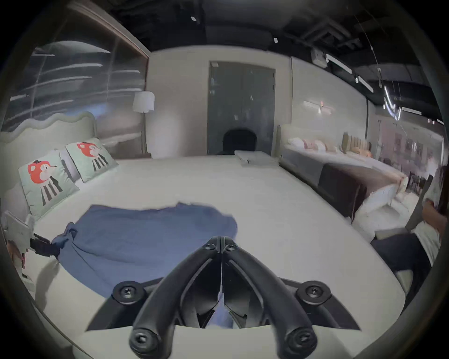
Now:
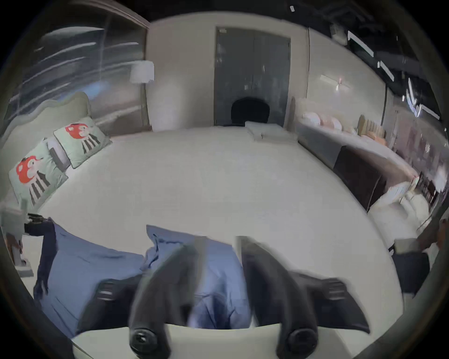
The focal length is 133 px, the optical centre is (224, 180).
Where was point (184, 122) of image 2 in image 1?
[180, 151]
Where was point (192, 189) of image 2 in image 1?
[196, 197]
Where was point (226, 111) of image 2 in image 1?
[218, 140]
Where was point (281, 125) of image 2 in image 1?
[268, 152]
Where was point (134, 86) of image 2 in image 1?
[135, 114]
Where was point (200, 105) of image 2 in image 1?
[195, 136]
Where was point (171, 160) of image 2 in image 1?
[177, 180]
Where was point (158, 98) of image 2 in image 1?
[157, 128]
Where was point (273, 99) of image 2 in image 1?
[260, 129]
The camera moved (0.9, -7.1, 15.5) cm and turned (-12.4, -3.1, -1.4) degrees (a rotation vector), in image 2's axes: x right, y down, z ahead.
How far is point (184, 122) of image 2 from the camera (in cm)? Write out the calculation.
Same point in image 1: (180, 151)
Lens distortion: too large to triangulate
Depth ~ 239.6 cm
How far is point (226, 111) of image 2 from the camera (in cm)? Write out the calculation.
Same point in image 1: (218, 140)
Lens distortion: too large to triangulate
Depth ~ 233.1 cm
